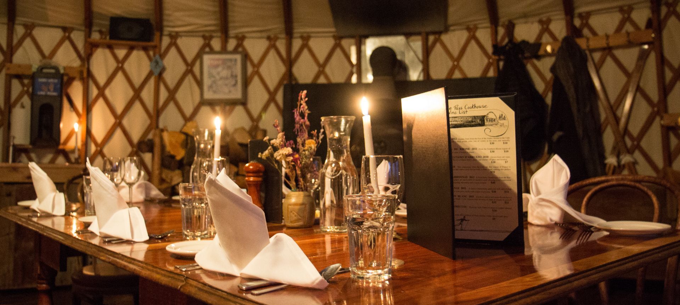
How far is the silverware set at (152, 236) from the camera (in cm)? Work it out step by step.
Edges: (103, 241), (172, 233)
Actual span ≈ 13.0 cm
Span in the image = √((172 - 103)² + (241 - 233)²) = 69 px
Focal length ≈ 500 px
Depth = focal length × actual span / span in the image = 500 × 13.0 / 69 = 94.2 cm
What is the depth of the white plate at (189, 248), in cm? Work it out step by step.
Edges: (166, 246), (209, 244)
Actual span ≈ 6.8 cm
Span in the image = √((209 - 166)² + (246 - 244)²) = 43 px
Depth = focal length × actual span / span in the image = 500 × 6.8 / 43 = 79.1 cm
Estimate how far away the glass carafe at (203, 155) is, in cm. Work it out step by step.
Edges: (204, 128), (199, 183)
Actual span ≈ 15.9 cm
Span in the image = √((204 - 199)² + (183 - 128)²) = 55 px
Depth = focal length × actual span / span in the image = 500 × 15.9 / 55 = 144.5 cm
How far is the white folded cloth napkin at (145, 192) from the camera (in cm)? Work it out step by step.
Edges: (118, 187), (166, 197)
Actual span ≈ 18.4 cm
Span in the image = √((166 - 118)² + (197 - 187)²) = 49 px
Depth = focal length × actual span / span in the image = 500 × 18.4 / 49 = 187.8 cm
